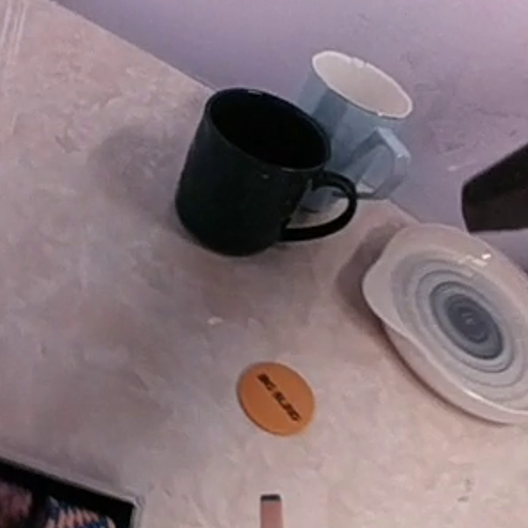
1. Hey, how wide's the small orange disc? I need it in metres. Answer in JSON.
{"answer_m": 0.049}
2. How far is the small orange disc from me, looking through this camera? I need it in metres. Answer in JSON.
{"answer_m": 0.374}
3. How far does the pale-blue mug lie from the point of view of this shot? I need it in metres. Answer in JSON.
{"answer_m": 0.414}
